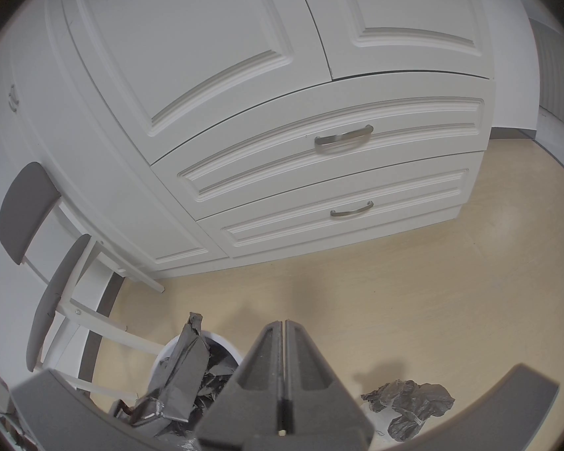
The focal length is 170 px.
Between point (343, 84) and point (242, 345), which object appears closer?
point (343, 84)

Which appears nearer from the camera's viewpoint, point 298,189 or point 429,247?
point 298,189

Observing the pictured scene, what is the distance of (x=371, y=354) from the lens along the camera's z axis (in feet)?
0.995

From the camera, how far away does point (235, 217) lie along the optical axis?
16.96 inches

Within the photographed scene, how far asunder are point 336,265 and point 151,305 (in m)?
0.845

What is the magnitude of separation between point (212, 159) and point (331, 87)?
252mm

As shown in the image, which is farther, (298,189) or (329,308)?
(329,308)

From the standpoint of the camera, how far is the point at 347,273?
46.8cm

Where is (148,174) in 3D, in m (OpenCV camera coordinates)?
(-0.310, -0.123, 0.328)

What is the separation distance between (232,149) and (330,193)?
0.228 meters

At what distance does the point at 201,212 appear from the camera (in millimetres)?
416

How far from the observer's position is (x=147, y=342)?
0.332m

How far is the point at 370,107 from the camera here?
0.798ft

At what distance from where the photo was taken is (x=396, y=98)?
22.5cm

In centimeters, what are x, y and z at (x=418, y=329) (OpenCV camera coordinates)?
(32.6, 24.0, 29.6)

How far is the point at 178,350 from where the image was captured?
0.521 ft

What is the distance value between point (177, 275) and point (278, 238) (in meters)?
0.550

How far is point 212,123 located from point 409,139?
37.8cm

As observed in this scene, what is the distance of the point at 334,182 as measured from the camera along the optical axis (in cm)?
35.6

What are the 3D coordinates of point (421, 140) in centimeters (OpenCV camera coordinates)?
(28.5, -17.8, 27.1)

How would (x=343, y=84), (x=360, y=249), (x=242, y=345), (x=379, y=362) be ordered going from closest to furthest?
(x=343, y=84)
(x=379, y=362)
(x=242, y=345)
(x=360, y=249)

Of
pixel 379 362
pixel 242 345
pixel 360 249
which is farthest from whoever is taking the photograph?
pixel 360 249

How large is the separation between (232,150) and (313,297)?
1.375ft
